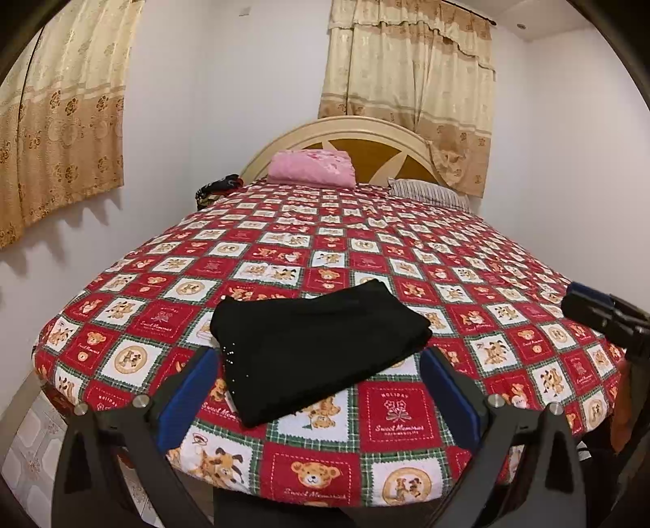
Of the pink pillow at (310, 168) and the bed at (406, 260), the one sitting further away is the pink pillow.
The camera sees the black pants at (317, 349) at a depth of 29 cm.
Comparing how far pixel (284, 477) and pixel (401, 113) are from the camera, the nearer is pixel (284, 477).
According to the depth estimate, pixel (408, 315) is 35 cm from the camera.
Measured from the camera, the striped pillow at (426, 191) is 155 cm away.
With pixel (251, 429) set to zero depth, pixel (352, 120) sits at 140 cm.
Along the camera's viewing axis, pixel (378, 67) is 138 cm out.
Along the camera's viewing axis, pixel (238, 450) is 19 cm out.
